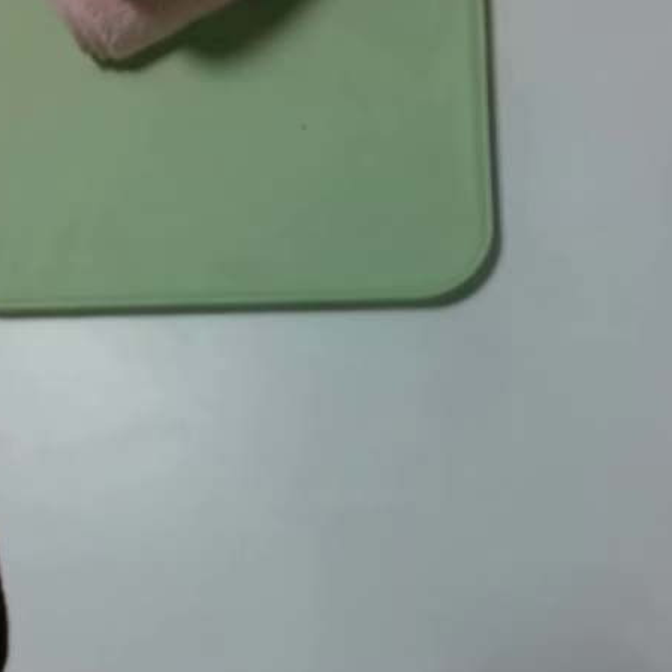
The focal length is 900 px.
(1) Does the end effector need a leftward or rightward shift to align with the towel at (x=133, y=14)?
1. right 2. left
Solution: 2
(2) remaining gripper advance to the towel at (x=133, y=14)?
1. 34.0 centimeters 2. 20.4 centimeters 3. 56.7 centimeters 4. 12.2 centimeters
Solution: 1
